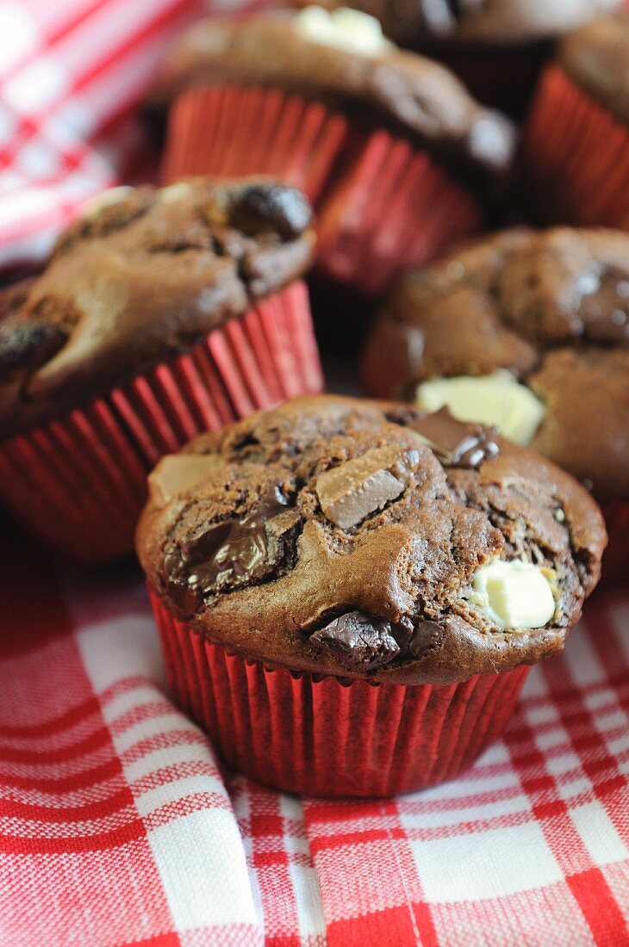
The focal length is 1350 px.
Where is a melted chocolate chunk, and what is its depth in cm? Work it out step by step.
Pixel: (232, 552)
Opposite edges: (169, 592), (295, 512)
Size in pixels = sqrt((295 - 169)**2 + (592 - 512)**2) = 149 px
Real size ~ 2.4 cm
Distance from the camera = focal length * real size / size in pixels = 1350 * 2.4 / 149 = 21.7 cm
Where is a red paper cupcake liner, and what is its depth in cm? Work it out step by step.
Pixel: (332, 721)
Opposite edges: (172, 690), (488, 744)
Size in pixels = sqrt((488 - 172)**2 + (744 - 690)**2) = 321 px
Real size ~ 5.3 cm
Distance from the camera = focal length * real size / size in pixels = 1350 * 5.3 / 321 = 22.3 cm
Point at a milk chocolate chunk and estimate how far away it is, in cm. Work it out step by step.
Pixel: (365, 484)
Opposite edges: (322, 510), (418, 453)
Size in pixels = sqrt((418 - 322)**2 + (510 - 453)**2) = 112 px
Real size ~ 1.8 cm
Distance from the camera = focal length * real size / size in pixels = 1350 * 1.8 / 112 = 21.7 cm
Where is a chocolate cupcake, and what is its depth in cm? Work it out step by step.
Pixel: (360, 589)
Opposite edges: (155, 612), (599, 559)
Size in pixels = sqrt((599 - 155)**2 + (612 - 559)**2) = 447 px
Real size ~ 7.1 cm
Distance from the camera = focal length * real size / size in pixels = 1350 * 7.1 / 447 = 21.4 cm
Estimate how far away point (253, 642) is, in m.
0.207
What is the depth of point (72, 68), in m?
0.329
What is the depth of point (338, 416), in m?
0.233
